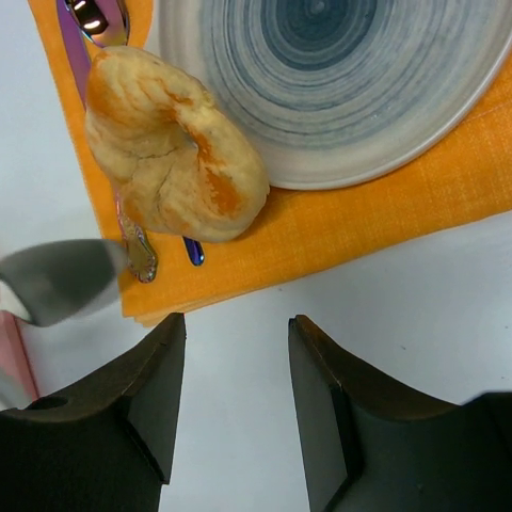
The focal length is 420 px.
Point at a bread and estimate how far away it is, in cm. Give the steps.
Location: (174, 143)
Endpoints: (93, 62), (235, 237)
Apparent size = √((235 - 93)² + (237 - 62)²) = 225 px
Actual size ≈ 10.5 cm
Depth = focal length × actual size / apparent size = 420 × 10.5 / 225 = 19.6 cm
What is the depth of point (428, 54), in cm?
19.0
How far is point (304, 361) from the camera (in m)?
0.11
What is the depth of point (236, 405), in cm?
28.6
